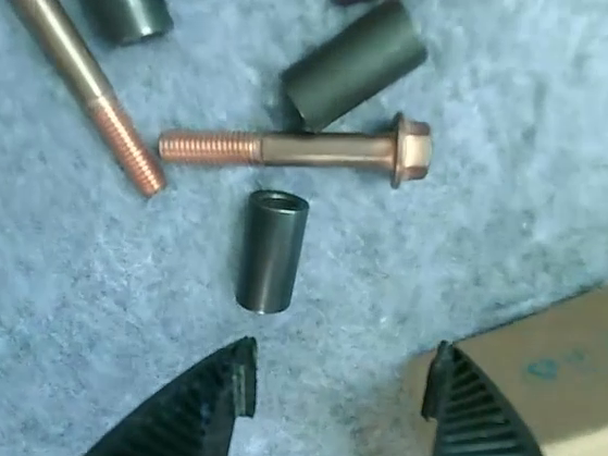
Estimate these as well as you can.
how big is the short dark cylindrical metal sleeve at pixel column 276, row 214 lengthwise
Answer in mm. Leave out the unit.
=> 37
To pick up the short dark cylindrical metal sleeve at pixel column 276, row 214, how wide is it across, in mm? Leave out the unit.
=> 17
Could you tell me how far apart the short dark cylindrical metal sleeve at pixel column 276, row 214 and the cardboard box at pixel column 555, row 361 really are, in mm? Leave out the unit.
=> 89
